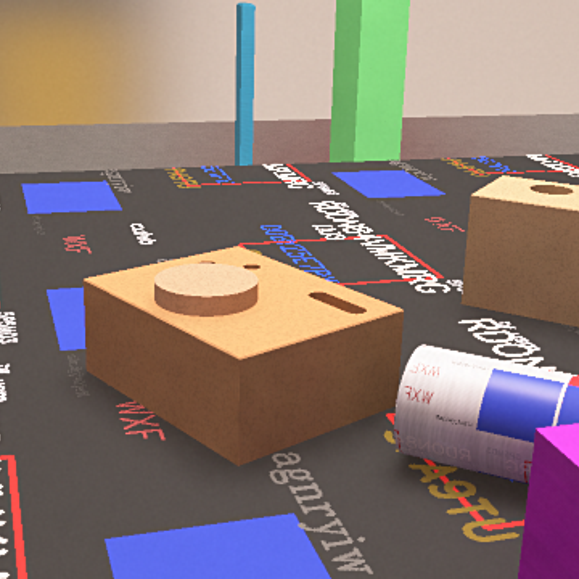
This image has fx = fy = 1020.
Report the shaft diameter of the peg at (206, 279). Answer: 0.034 metres
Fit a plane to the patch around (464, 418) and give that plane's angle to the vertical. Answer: 18 degrees
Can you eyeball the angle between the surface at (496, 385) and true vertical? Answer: 59 degrees
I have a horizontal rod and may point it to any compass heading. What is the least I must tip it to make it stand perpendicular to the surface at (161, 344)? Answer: 0 degrees
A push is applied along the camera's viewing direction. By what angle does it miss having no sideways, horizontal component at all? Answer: 71 degrees
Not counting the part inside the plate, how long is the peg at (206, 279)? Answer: 0.007 metres
